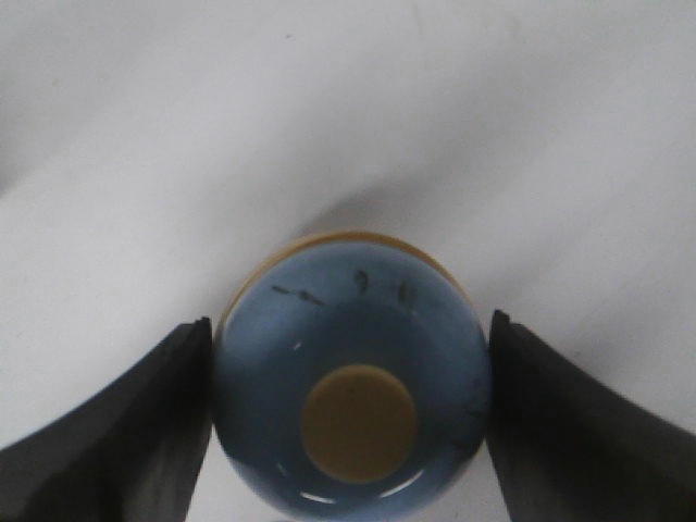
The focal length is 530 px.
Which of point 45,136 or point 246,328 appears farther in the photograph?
point 45,136

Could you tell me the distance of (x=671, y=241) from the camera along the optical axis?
0.188 metres

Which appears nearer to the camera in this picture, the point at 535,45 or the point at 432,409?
the point at 432,409

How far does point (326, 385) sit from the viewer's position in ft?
0.297

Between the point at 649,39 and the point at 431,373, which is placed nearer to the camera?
the point at 431,373

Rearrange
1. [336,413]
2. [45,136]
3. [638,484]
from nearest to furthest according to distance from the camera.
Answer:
[638,484] → [336,413] → [45,136]

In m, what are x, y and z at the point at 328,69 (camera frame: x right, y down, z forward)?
(-0.007, -0.058, 0.185)

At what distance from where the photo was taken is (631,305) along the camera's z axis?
0.187 meters

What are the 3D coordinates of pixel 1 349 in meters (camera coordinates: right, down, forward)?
(-0.116, 0.038, 0.179)

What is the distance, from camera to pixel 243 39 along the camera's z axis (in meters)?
0.184

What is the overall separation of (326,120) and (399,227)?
0.147ft

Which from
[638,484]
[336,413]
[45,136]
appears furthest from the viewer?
[45,136]

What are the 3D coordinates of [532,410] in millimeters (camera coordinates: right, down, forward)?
(32, 30, 93)

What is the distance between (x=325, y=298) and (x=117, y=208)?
115 millimetres

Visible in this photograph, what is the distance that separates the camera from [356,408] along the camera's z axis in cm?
9.1

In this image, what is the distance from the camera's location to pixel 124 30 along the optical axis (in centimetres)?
18.2

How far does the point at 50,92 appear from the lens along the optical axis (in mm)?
180

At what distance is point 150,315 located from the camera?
180mm

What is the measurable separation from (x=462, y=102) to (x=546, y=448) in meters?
0.128

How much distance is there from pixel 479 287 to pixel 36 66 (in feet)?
0.549

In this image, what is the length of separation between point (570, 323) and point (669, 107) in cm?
8.5

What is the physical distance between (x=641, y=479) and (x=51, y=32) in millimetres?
204

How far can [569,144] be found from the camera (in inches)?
7.41
